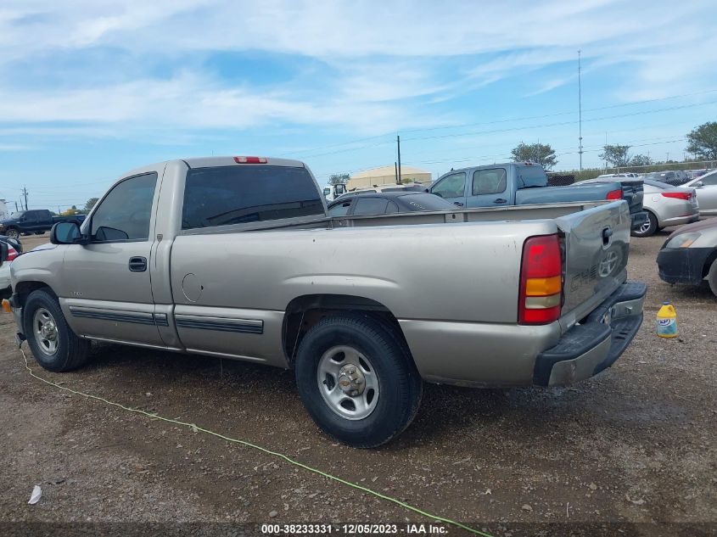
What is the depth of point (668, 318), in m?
5.422
